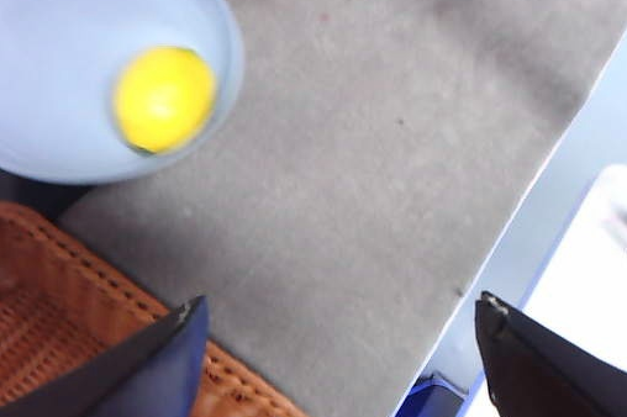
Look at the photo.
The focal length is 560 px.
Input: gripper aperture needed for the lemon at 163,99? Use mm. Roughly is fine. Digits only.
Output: 84
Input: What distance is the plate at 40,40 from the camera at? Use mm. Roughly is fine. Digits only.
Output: 468
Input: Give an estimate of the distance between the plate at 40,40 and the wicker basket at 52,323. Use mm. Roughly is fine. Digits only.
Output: 240
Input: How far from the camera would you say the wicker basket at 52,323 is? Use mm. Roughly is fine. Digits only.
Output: 380
